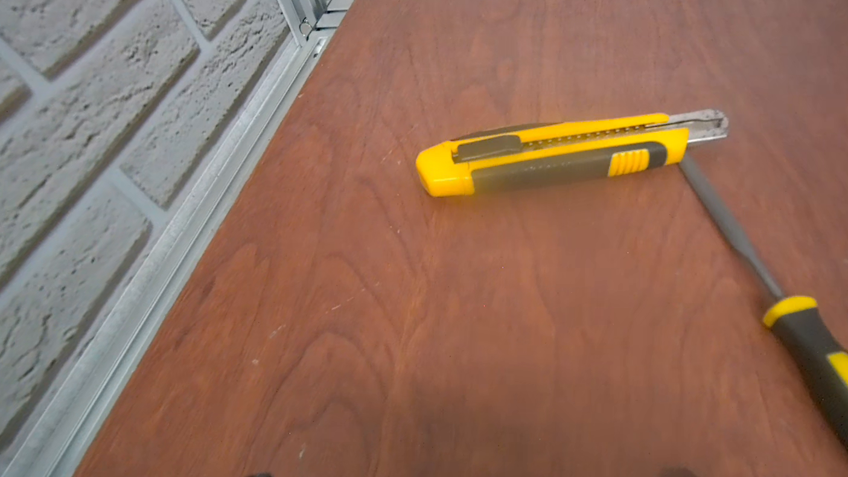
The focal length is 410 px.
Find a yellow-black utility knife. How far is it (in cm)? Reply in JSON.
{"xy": [516, 157], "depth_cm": 20.9}
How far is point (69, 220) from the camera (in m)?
0.226
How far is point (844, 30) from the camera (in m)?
0.252
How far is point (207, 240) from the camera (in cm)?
25.8
